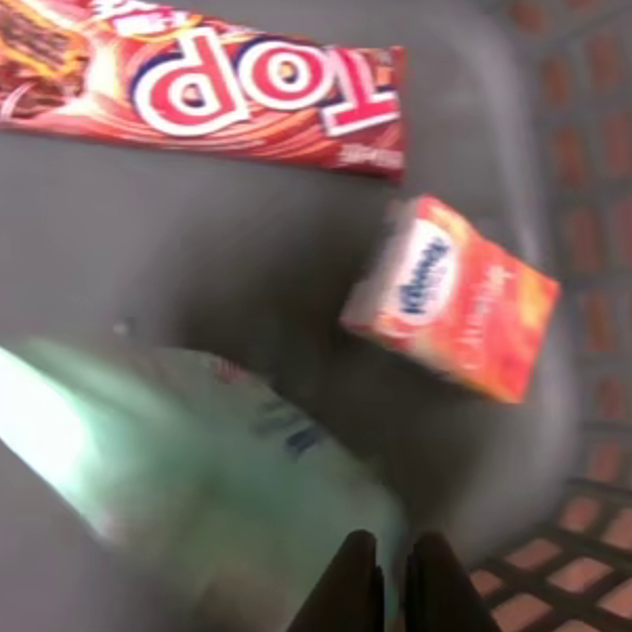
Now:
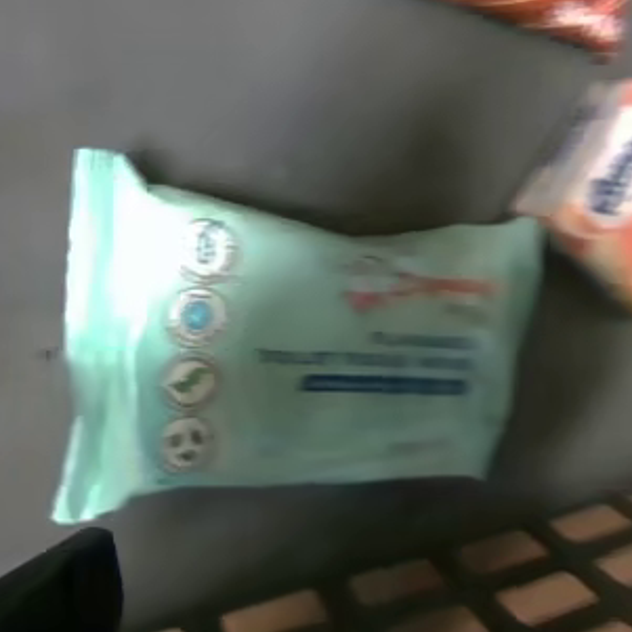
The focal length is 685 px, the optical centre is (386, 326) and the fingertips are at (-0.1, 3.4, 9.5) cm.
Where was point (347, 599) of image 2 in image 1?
out of view
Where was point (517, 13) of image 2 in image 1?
[310, 159]
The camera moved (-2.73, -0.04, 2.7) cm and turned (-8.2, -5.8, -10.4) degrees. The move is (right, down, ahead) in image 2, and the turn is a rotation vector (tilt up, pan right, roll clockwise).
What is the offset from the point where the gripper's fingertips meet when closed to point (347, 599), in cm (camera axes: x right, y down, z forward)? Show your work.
In image 1: out of view, so can't triangulate
Depth ≈ 18.8 cm
Right of the camera = (x − centre x) × depth / focal length = (347 − 386) × 18.8 / 685 = -1.1 cm
Down from the camera = (y − centre y) × depth / focal length = (599 − 326) × 18.8 / 685 = 7.5 cm
Offset = (right, down, depth) − fingertips = (-1.1, 7.5, 18.8) − (-0.1, 3.4, 9.5) = (-1.0, 4.1, 9.3) cm
Between the fingers? no
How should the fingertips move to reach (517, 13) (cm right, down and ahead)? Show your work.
In image 1: (310, 159)
Lens distortion: small
Without the rotation = (310, 159) rotated by (8.2, 5.8, 10.4) degrees = (419, 47)
Parallax in x = 419 − 517 = -98 px
Pixels from centre = 419 − 386 = 33 px
Depth = (focal length × move right − pixels from centre × move ahead) / parallax = (685 × (-2.73) − 33 × 2.7) / (-98) = (-1870.05 − 89.1) / (-98) = -1959.15 / (-98) = 20.0 cm
Right of the camera = (x − centre x) × depth / focal length = (517 − 386) × 20.0 / 685 = 3.8 cm
Down from the camera = (y − centre y) × depth / focal length = (13 − 326) × 20.0 / 685 = -9.1 cm
Offset = (right, down, depth) − fingertips = (3.8, -9.1, 20.0) − (-0.1, 3.4, 9.5) = (3.9, -12.5, 10.5) cm
Between the fingers? no
